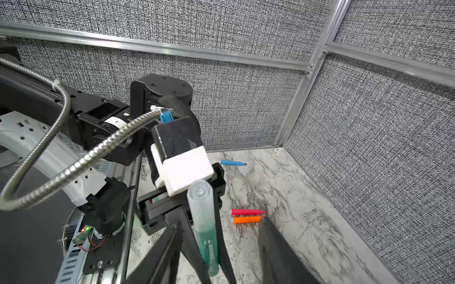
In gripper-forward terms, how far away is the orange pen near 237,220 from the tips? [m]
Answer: 0.28 m
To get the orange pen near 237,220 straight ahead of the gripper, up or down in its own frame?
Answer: down
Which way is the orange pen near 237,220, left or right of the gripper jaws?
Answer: right
